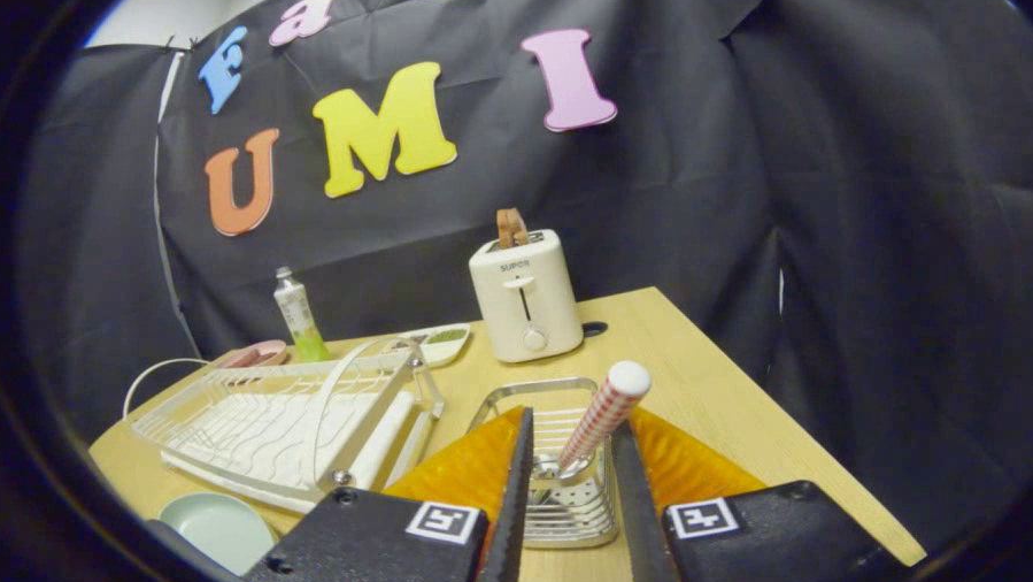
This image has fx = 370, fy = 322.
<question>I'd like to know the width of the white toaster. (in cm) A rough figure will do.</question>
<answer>About 12 cm.</answer>
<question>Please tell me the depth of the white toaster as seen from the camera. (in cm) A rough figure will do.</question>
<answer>About 44 cm.</answer>
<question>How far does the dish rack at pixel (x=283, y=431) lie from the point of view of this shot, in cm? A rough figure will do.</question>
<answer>About 28 cm.</answer>
